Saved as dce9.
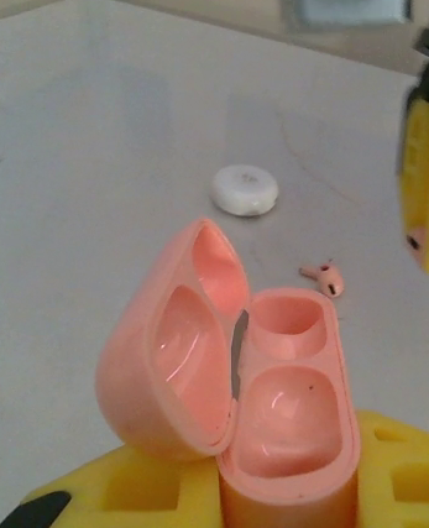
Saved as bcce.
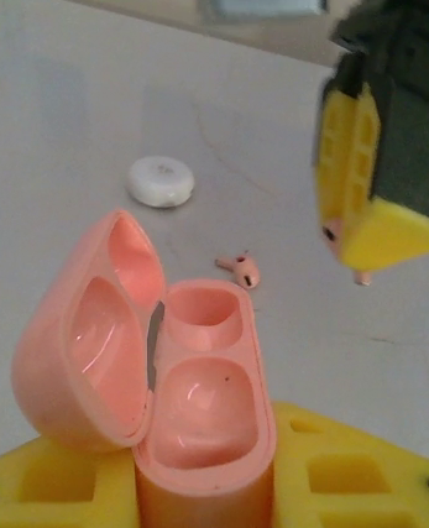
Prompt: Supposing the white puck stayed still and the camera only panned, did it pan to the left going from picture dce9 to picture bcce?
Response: No.

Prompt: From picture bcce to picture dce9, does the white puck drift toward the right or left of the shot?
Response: Right.

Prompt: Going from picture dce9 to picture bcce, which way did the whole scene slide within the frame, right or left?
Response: Left.

